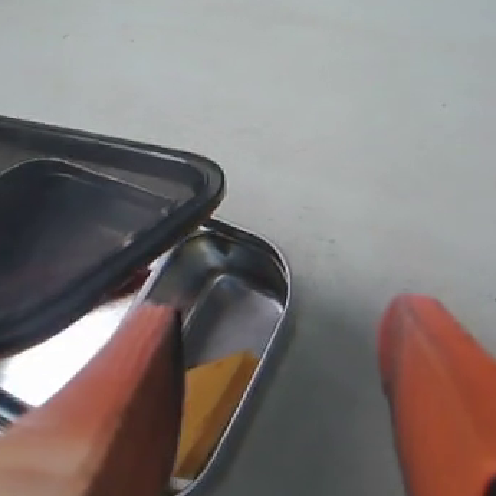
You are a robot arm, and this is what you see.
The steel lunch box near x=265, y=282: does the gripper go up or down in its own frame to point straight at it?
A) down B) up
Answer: A
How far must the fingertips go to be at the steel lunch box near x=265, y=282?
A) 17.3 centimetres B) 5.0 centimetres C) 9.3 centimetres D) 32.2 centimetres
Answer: D
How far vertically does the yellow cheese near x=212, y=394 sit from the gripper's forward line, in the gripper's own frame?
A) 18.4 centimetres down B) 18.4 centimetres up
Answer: A
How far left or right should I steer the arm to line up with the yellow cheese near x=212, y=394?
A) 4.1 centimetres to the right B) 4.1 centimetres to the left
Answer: B
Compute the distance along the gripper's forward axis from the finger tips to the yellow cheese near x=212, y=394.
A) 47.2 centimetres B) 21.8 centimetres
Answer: B
